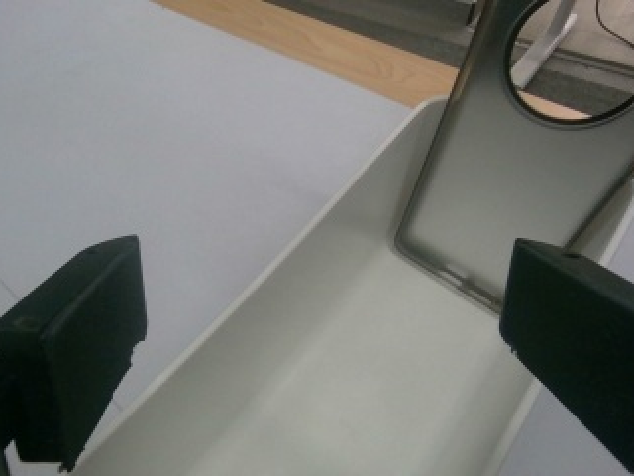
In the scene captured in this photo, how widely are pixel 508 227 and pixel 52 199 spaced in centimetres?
30.5

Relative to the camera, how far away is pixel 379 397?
0.224m

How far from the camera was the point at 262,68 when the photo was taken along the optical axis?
0.393 meters

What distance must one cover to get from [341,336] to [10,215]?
9.99 inches

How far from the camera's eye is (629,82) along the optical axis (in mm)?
1388

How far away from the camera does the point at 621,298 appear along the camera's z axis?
73mm

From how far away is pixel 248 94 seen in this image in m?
0.371

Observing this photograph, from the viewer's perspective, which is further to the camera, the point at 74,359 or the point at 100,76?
the point at 100,76

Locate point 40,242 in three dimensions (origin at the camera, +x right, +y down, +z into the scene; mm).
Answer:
(-192, 4, 283)

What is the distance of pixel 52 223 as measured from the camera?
29.3 centimetres

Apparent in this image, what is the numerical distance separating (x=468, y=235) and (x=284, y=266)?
12.2 cm

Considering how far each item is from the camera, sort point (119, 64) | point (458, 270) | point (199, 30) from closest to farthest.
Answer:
point (458, 270)
point (119, 64)
point (199, 30)

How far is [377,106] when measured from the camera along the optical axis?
361mm

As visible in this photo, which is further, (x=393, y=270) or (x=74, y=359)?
(x=393, y=270)

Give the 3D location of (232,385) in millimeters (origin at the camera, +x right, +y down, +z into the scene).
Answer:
(-39, 68, 195)

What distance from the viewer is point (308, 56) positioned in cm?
44.0

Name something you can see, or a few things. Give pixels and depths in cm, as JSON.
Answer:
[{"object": "plate", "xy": [518, 189], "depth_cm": 21.4}]

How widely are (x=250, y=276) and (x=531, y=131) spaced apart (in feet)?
0.559
